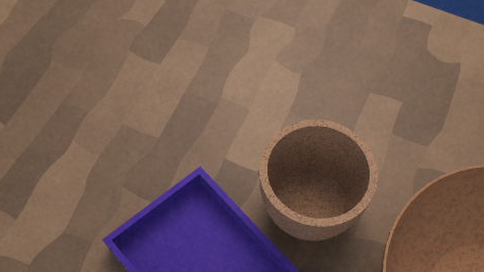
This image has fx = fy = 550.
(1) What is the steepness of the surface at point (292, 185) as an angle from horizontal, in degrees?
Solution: 0°
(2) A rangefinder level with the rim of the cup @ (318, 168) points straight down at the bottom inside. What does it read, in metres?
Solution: 0.04 m
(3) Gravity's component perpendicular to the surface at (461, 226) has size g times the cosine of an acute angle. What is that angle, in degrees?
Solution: 34°
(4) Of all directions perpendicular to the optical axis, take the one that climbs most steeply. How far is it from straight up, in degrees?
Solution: 60°
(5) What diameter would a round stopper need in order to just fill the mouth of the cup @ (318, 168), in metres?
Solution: 0.05 m
